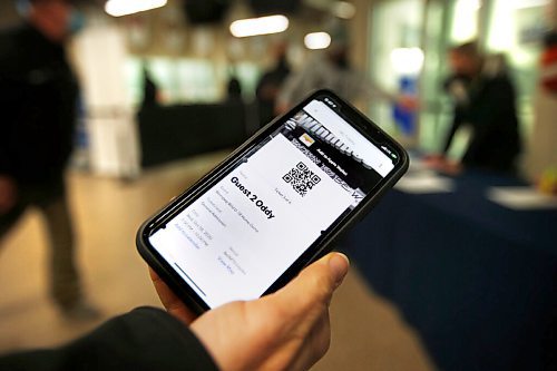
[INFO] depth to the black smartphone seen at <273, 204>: 25.2 cm.
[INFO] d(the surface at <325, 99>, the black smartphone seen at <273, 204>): 6.7 cm.
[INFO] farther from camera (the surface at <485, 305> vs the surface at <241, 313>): The surface at <485, 305>.
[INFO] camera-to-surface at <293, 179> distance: 25.7 cm.
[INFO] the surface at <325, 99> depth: 27.2 cm.
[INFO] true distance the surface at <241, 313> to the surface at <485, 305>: 20.3 cm.
